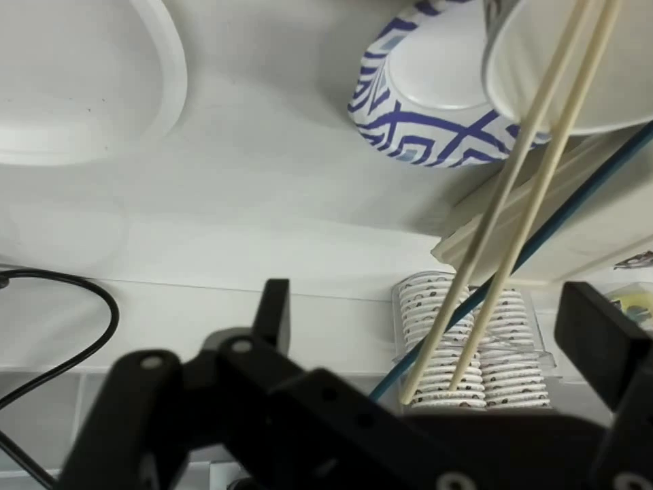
If you stretched a string from the bowl seen at [407, 130] straight to the white plate seen at [173, 74], how long would it be? Answer in a sentence. The straight-line distance between the bowl seen at [407, 130] and the white plate seen at [173, 74] is 14.5 centimetres.
Is the blue stick seen at [566, 209] in excess of 20 centimetres from the lens? (Y/N) Y
Need to know if the white worktop seen at [243, 170] is further from the camera than the white plate seen at [173, 74]. (Y/N) Y
Distance of the bowl seen at [407, 130] from camera < 25 centimetres? (Y/N) N
